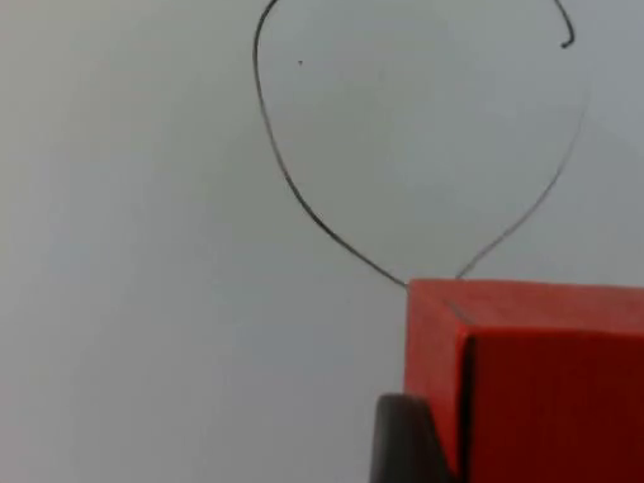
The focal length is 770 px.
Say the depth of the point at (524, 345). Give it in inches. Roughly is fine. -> 4 inches.
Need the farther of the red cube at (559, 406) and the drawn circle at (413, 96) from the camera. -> The drawn circle.
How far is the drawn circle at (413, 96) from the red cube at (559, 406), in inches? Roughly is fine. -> 7 inches.
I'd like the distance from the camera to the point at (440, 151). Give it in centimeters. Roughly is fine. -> 26 centimeters.
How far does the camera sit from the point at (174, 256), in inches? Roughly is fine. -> 10 inches.
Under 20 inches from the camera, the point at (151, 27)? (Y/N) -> Y.
